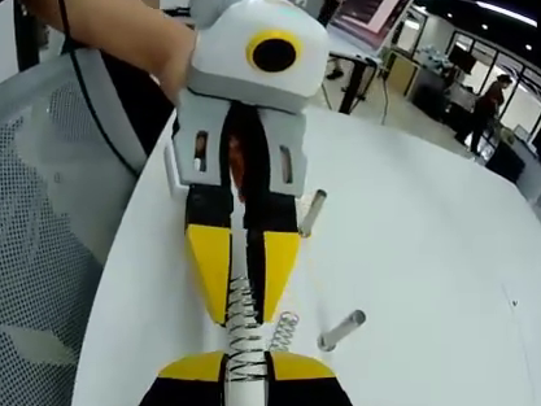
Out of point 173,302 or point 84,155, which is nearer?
point 173,302

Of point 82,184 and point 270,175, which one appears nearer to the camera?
point 270,175

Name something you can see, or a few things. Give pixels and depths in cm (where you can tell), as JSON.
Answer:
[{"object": "pin", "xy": [340, 331], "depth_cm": 18.6}, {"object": "spring", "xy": [245, 334]}]

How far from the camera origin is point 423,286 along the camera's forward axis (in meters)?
0.288

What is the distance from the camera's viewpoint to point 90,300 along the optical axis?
0.211 m

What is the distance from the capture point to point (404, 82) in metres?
3.885

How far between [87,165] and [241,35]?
22.5 centimetres

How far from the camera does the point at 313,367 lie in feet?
0.279

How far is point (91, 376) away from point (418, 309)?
32.2 cm

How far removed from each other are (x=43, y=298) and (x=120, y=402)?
114 mm

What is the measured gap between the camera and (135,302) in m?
0.198

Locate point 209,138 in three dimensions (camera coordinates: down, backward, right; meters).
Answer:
(-0.036, -0.144, -0.032)

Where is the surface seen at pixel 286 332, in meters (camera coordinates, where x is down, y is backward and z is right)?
(0.107, -0.212, 0.015)

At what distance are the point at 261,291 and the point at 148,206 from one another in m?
0.202

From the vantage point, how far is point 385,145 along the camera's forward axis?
55.8 cm

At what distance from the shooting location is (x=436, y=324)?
24.9cm

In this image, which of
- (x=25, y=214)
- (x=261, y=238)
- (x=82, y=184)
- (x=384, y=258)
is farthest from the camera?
(x=384, y=258)

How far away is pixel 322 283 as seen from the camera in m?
0.259
